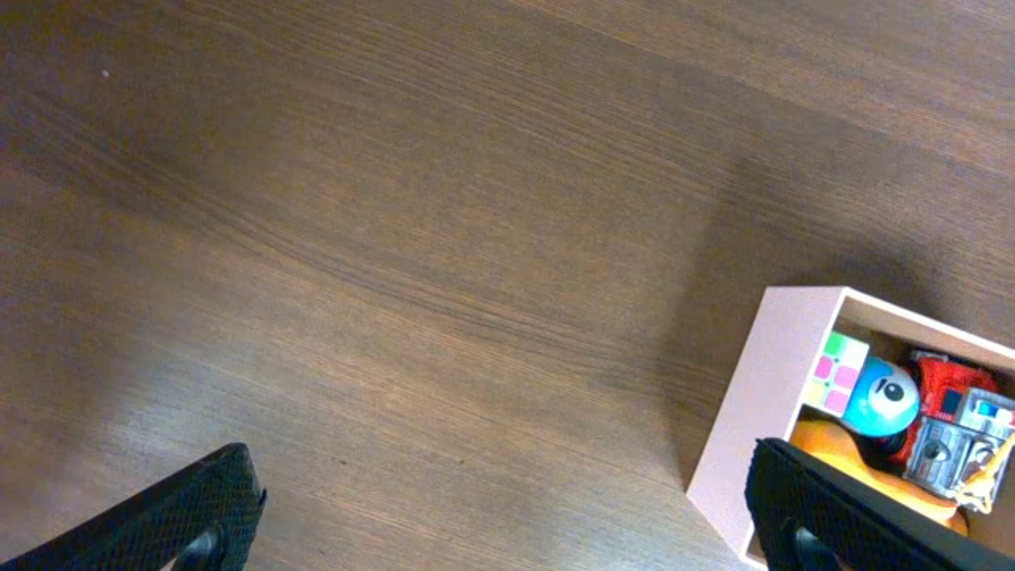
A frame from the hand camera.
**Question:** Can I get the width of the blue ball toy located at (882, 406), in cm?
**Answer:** 4.7cm

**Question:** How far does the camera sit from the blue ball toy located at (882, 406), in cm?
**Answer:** 36.9cm

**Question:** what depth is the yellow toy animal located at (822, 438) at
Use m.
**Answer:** 0.373m

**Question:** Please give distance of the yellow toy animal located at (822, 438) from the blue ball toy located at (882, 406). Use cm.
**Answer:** 4.8cm

